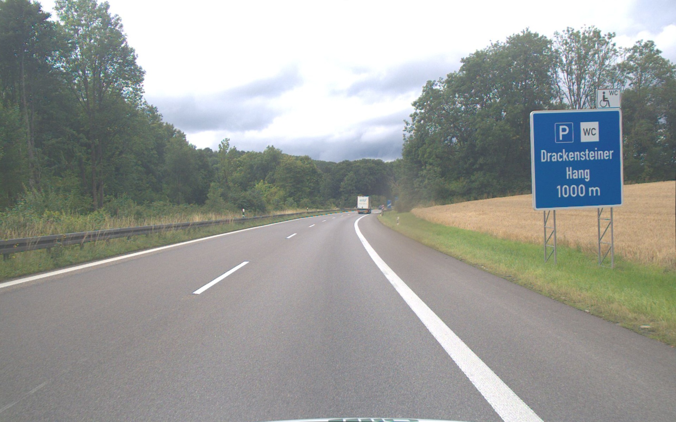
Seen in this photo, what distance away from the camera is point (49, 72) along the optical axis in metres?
48.6

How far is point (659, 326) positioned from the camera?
7.57 meters

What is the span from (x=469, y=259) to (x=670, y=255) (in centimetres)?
615

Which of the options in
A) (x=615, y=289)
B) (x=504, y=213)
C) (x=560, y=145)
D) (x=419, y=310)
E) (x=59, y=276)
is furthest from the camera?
(x=504, y=213)

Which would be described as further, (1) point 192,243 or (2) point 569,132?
(1) point 192,243

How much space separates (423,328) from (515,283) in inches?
211

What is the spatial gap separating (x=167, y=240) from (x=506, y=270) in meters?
14.1

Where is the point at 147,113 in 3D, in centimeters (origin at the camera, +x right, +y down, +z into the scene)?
(-2082, -960, 6046)

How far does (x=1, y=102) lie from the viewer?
38.1m

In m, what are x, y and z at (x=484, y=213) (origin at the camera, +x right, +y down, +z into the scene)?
(13.16, 0.52, 52.91)

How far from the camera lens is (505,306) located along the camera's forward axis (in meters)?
9.26

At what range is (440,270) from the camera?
1446 centimetres

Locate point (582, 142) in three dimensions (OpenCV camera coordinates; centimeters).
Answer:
(762, -198, 1815)

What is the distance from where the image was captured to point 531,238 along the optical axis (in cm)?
2987

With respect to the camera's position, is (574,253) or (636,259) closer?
(636,259)

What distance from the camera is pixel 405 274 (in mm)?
13642

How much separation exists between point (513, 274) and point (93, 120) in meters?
54.1

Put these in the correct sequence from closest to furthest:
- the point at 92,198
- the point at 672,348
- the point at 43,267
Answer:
the point at 672,348 < the point at 43,267 < the point at 92,198

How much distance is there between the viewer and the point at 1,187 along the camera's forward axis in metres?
42.2

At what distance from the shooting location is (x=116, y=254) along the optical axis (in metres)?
17.6

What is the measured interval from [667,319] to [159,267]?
11.2 metres

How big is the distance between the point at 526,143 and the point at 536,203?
1832mm

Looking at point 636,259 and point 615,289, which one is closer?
point 615,289
